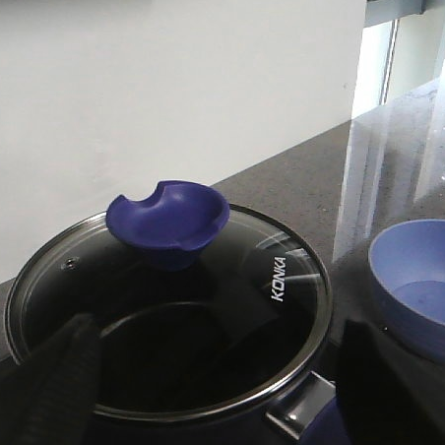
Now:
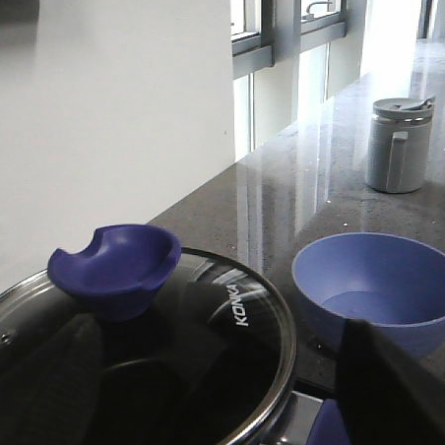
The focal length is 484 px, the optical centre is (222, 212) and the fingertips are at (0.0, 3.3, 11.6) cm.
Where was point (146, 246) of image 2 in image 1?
[198, 207]
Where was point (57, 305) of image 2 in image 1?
[116, 244]
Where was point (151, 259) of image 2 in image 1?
[199, 221]
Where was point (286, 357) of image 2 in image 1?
[315, 337]
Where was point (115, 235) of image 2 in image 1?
[173, 191]
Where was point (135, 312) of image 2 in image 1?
[178, 266]
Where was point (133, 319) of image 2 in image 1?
[178, 271]
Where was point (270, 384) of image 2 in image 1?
[289, 360]
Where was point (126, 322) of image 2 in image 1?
[173, 272]
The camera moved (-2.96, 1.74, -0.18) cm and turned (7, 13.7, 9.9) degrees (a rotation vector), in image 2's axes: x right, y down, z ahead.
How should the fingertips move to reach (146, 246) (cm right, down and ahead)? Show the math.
Same point in image 1: (198, 207)
Lens distortion: small
Corrected for the turn = (198, 207) rotated by (-7, -13.7, -9.9) degrees = (83, 282)
Disparity in x = 83 - 146 = -63 px
Pixels from centre = 83 - 222 = -139 px
Depth = (focal length × move right - pixels from centre × move ahead) / disparity = (484 × (-2.96) - (-139) × (-0.18)) / (-63) = (-1432.64 - 25.02) / (-63) = -1457.66 / (-63) = 23.1 cm
Right of the camera = (x - centre x) × depth / focal length = (146 - 222) × 23.1 / 484 = -3.6 cm
Down from the camera = (y - centre y) × depth / focal length = (246 - 212) × 23.1 / 484 = 1.6 cm
From the fingertips = (right, down, depth) - fingertips = (-3.6, 1.6, 23.1) - (0.0, 3.3, 11.6) = (-3.6, -1.7, 11.5) cm
If I closed now, would that point be between the fingertips? no
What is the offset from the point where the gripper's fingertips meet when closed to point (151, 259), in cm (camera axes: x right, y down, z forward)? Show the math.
Same point in image 1: (199, 221)
Lens distortion: small
Corrected for the turn = (199, 221) rotated by (-7, -13.7, -9.9) degrees = (86, 297)
Disparity in x = 86 - 151 = -65 px
Pixels from centre = 86 - 222 = -136 px
Depth = (focal length × move right - pixels from centre × move ahead) / disparity = (484 × (-2.96) - (-136) × (-0.18)) / (-65) = (-1432.64 - 24.48) / (-65) = -1457.12 / (-65) = 22.4 cm
Right of the camera = (x - centre x) × depth / focal length = (151 - 222) × 22.4 / 484 = -3.3 cm
Down from the camera = (y - centre y) × depth / focal length = (259 - 212) × 22.4 / 484 = 2.2 cm
From the fingertips = (right, down, depth) - fingertips = (-3.3, 2.2, 22.4) - (0.0, 3.3, 11.6) = (-3.3, -1.1, 10.8) cm
If I closed now, would that point be between the fingertips? no
